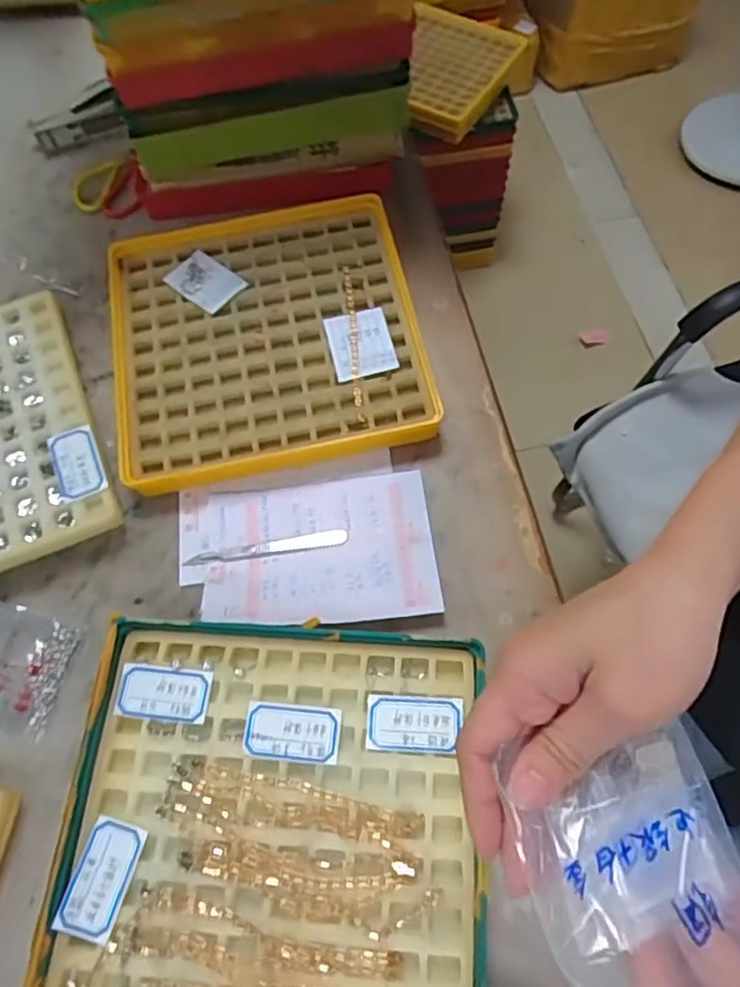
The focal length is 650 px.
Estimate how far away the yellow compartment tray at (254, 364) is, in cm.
60.2
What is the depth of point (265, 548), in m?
0.531
